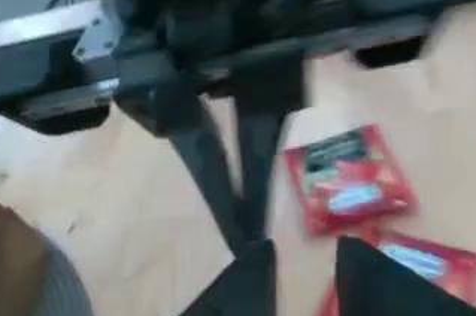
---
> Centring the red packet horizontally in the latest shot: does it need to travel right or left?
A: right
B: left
B
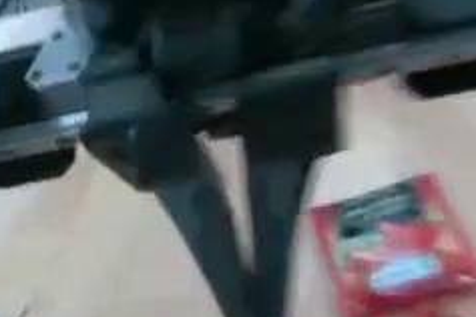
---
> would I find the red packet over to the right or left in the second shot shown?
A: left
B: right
B
